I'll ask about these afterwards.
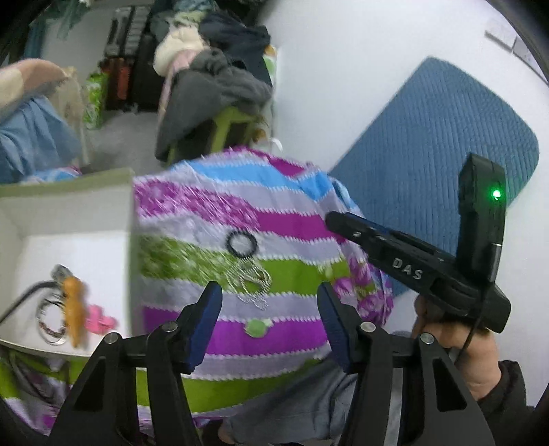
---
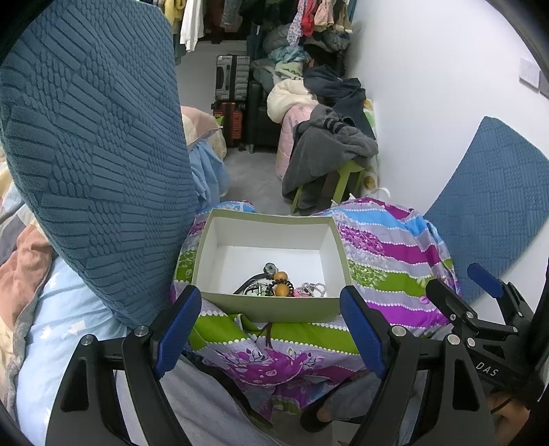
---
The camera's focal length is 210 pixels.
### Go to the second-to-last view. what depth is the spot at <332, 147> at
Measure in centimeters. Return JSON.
{"answer_cm": 58.2}

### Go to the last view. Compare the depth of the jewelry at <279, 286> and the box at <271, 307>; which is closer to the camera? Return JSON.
{"answer": "box"}

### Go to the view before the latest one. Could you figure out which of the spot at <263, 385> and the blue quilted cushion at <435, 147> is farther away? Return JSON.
{"answer": "blue quilted cushion at <435, 147>"}

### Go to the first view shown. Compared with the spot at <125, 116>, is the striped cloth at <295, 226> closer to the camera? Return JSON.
{"answer": true}

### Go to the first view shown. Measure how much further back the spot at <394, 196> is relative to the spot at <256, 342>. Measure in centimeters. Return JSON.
{"answer_cm": 15.0}

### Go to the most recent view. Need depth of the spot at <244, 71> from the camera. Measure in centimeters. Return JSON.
{"answer_cm": 127.3}

